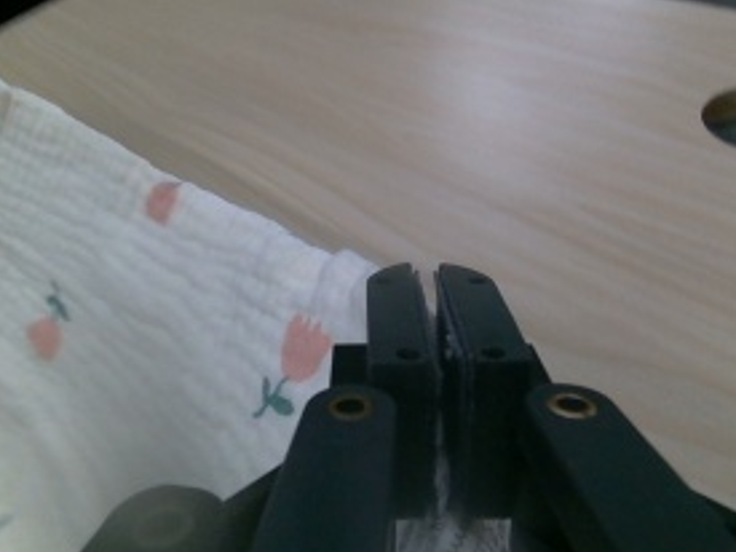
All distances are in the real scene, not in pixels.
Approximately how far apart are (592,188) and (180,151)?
22.1 cm

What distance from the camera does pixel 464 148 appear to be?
0.284 m

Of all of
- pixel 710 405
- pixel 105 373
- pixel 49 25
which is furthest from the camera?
pixel 49 25

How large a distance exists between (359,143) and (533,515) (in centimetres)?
25.2

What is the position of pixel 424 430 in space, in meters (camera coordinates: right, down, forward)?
(0.008, 0.021, 0.079)

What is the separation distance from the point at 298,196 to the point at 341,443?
0.231 m

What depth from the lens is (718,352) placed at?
0.632 ft

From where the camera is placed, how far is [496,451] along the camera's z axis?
0.079 metres

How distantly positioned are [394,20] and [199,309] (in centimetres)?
27.5

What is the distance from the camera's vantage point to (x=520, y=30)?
34.2cm

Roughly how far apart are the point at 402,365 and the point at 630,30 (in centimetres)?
31.7

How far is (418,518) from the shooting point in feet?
0.263

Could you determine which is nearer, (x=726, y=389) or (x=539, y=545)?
(x=539, y=545)

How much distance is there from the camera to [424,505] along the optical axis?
8.0cm

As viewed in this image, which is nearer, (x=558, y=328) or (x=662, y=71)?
(x=558, y=328)

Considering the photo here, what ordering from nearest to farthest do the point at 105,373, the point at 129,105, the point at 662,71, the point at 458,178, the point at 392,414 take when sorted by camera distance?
1. the point at 392,414
2. the point at 105,373
3. the point at 458,178
4. the point at 662,71
5. the point at 129,105

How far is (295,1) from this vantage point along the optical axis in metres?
0.428

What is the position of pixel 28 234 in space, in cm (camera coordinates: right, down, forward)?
(-12.9, -1.6, 22.2)

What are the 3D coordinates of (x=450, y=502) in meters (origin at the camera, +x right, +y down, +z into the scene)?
(0.012, 0.032, 0.083)

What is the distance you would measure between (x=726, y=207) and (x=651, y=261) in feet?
0.138

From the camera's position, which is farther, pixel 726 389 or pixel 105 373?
pixel 105 373

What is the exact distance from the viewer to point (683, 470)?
0.171m

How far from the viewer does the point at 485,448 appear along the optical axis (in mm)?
79
